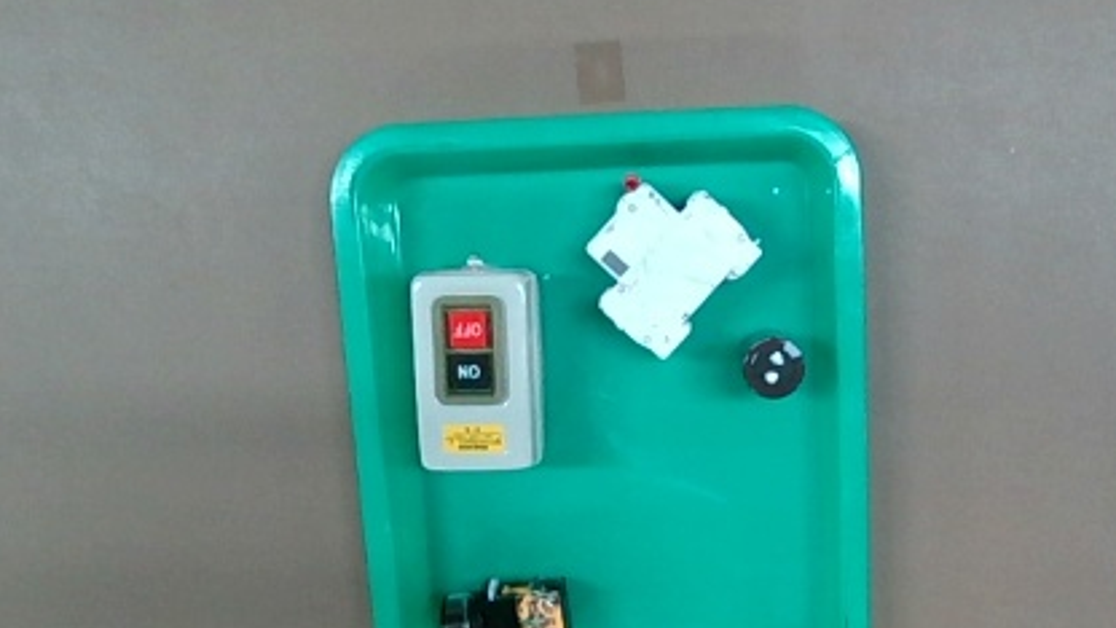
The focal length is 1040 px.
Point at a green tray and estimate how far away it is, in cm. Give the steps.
Location: (698, 508)
Opposite edges: (355, 440), (865, 420)
Size in the image = √((865 − 355)² + (440 − 420)²) = 510 px
True size ≈ 26.1 cm
Distance from the camera = focal length × true size / size in the image = 1040 × 26.1 / 510 = 53.2 cm
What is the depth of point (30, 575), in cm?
58.0
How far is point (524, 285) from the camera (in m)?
0.504
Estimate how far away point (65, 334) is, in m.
0.554
